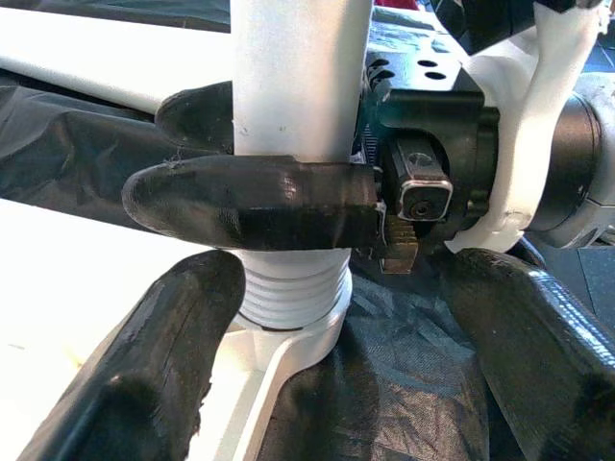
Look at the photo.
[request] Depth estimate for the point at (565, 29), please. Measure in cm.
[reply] About 7.3 centimetres from the camera.
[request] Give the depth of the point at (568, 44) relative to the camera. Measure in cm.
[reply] Around 7.4 centimetres.
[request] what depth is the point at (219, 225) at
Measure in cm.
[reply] Its depth is about 9.3 centimetres.
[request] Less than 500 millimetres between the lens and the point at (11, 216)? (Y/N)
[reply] Y
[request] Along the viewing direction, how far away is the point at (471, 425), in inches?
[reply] 5.5 inches or so.
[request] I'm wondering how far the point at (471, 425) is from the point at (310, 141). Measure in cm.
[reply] That's roughly 11.8 centimetres.
